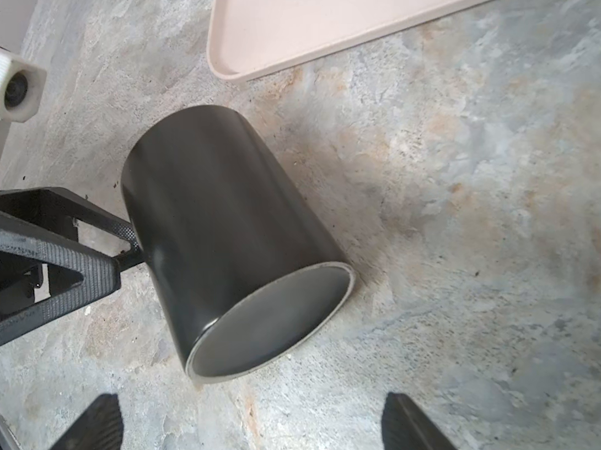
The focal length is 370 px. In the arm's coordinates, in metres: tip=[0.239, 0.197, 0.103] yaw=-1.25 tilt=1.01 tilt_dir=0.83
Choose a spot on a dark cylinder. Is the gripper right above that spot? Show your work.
Dark cylinder: pixel (251, 270)
Spot straight below the gripper: (382, 385)
Gap right in the image ≈ -0.017 m
Gap up in the image ≈ 0.038 m
Image right, in the arm's axes = (cos(yaw), sin(yaw)) = (cos(-1.25), sin(-1.25)) = (0.315, -0.949)
Image up, in the arm's axes = (-sin(yaw), cos(yaw)) = (0.949, 0.315)
Move = gap right × image right + gap up × image up = -0.017 × (0.315, -0.949) + 0.038 × (0.949, 0.315) = (0.031, 0.028) m
New position = tip + move = (0.239, 0.197) + (0.031, 0.028) = (0.270, 0.225) m
Length of the move = √(0.031² + 0.028²) = 0.042 m
Lined up (within 0.02 m)? 0.042 ≥ 0.02, so no
